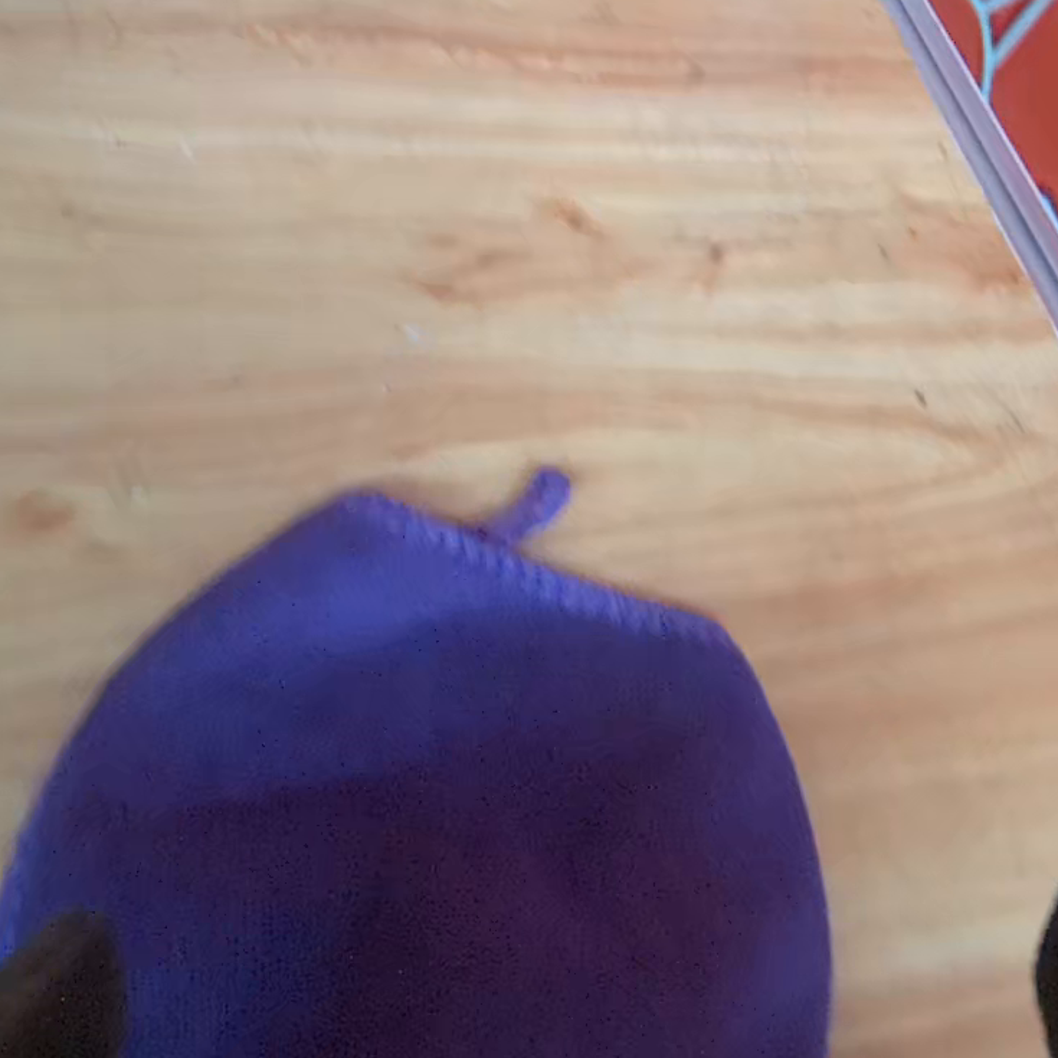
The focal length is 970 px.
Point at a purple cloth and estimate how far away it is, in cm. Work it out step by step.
Location: (431, 759)
Endpoints: (5, 880), (822, 880)
Span in pixels = 822 - 5 = 817 px
Physical span ≈ 13.7 cm
Distance from the camera = focal length * physical span / span in pixels = 970 * 13.7 / 817 = 16.3 cm
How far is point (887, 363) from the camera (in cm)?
26.2
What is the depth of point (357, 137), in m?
0.257
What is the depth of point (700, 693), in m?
0.193
